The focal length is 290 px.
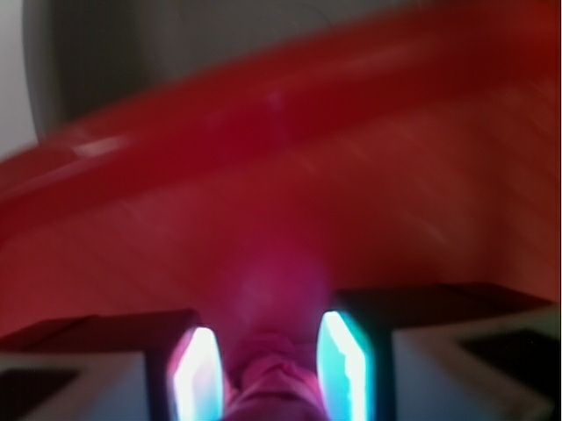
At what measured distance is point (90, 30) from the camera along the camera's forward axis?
87 mm

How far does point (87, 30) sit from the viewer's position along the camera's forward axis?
87 mm

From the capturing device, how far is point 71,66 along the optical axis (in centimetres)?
8.8

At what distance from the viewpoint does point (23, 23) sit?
0.296 ft

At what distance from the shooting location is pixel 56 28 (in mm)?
88

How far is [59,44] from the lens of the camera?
8.9 centimetres

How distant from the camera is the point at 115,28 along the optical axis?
3.36 inches

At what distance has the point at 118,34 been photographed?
0.085 metres

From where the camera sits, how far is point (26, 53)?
9.1cm
